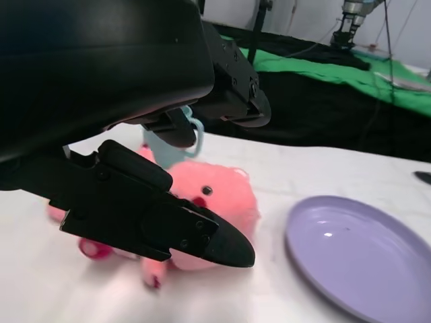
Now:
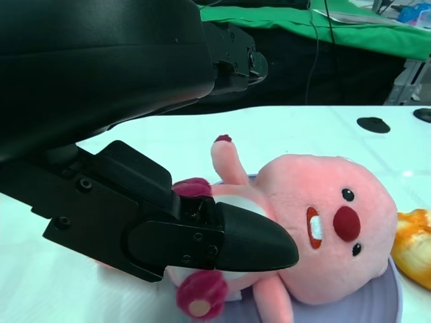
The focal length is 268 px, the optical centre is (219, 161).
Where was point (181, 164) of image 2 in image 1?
[273, 181]
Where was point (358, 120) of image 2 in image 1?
[414, 172]
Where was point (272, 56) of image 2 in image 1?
[335, 106]
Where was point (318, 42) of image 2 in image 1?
[378, 101]
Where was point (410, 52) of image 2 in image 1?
out of view
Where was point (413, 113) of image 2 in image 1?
out of view
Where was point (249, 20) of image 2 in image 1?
[321, 75]
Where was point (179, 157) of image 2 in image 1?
[271, 176]
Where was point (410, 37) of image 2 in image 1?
out of view
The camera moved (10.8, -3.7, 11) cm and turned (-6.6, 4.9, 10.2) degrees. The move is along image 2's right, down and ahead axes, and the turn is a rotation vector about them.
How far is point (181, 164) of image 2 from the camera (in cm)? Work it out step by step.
Match in image 1: (273, 181)
Lens distortion: small
Corrected for the turn = (273, 181) rotated by (6.6, -4.9, -10.2) degrees = (250, 142)
Disparity in x = 250 - 181 = 69 px
Pixels from centre = 250 - 219 = 31 px
Depth = (focal length * move right - pixels from centre * move ahead) / disparity = (268 * 10.8 - 31 * 11) / 69 = (2894.4 - 341) / 69 = 2553.4 / 69 = 37.0 cm
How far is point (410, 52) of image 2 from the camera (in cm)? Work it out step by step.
Match in image 1: out of view, so can't triangulate
Estimated depth ~ 72.4 cm
